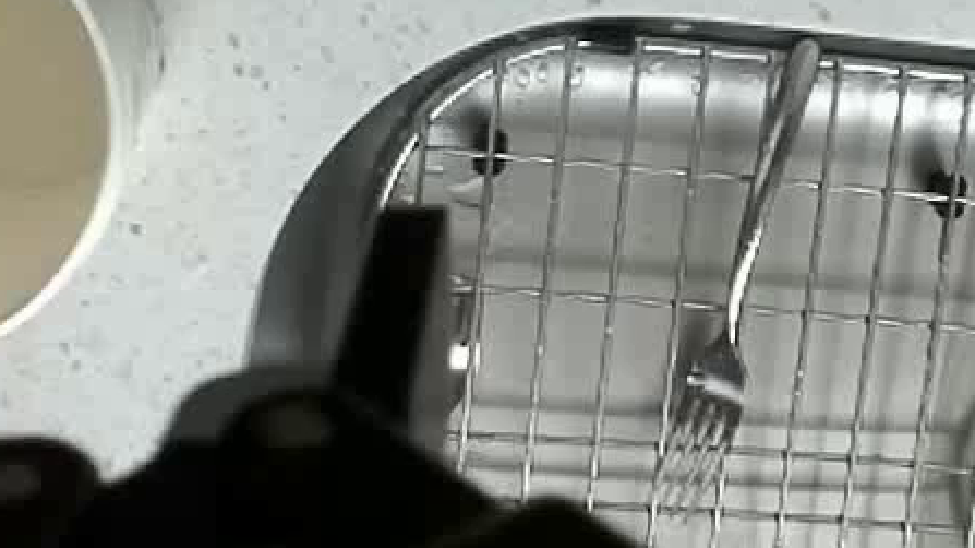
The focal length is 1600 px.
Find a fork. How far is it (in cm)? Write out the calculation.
Position in the image: (714, 374)
Edge pixels: (686, 498), (779, 72)
Size in the image = √((779 − 686)² + (498 − 72)²) = 436 px
Actual size ≈ 18.4 cm
Depth = focal length × actual size ÷ size in the image = 1600 × 18.4 ÷ 436 = 67.5 cm
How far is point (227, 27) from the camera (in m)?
0.40
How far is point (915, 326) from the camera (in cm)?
67.1
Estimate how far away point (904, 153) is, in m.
0.66
